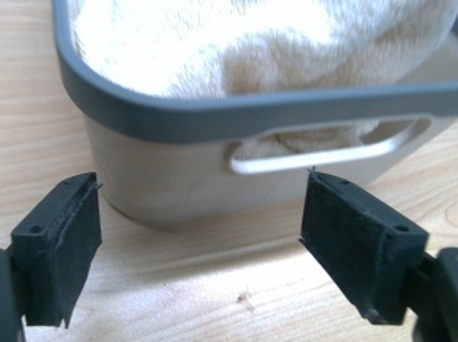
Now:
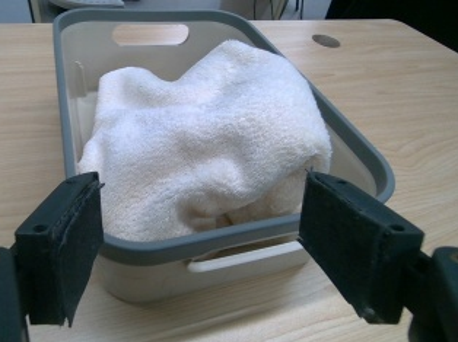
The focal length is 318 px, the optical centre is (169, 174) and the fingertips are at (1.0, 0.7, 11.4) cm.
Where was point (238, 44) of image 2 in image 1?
out of view
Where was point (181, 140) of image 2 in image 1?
out of view
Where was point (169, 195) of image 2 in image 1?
[214, 43]
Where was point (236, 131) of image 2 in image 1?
out of view
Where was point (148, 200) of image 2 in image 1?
[180, 49]
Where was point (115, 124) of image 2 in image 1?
out of view
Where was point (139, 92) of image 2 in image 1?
out of view
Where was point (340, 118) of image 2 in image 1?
out of view
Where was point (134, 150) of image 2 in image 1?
out of view
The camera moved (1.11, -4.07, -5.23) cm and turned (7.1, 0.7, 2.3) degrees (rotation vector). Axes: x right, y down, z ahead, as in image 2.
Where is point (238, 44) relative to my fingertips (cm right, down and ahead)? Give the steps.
In image 1: out of view, so can't triangulate
Estimated depth ≈ 25.4 cm
Right of the camera = (x - centre x) * depth / focal length = (238 - 169) * 25.4 / 318 = 5.5 cm
Down from the camera = (y - centre y) * depth / focal length = (44 - 174) * 25.4 / 318 = -10.4 cm
Offset = (right, down, depth) - fingertips = (5.5, -10.4, 25.4) - (1.0, 0.7, 11.4) = (4.5, -11.1, 14.0) cm
Would the fingertips close on that exact spot? no
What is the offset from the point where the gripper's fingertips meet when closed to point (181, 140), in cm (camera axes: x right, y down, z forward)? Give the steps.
In image 1: out of view, so can't triangulate
Estimated depth ≈ 17.1 cm
Right of the camera = (x - centre x) * depth / focal length = (181 - 169) * 17.1 / 318 = 0.6 cm
Down from the camera = (y - centre y) * depth / focal length = (140 - 174) * 17.1 / 318 = -1.8 cm
Offset = (right, down, depth) - fingertips = (0.6, -1.8, 17.1) - (1.0, 0.7, 11.4) = (-0.4, -2.5, 5.7) cm
Would the fingertips close on that exact spot? no
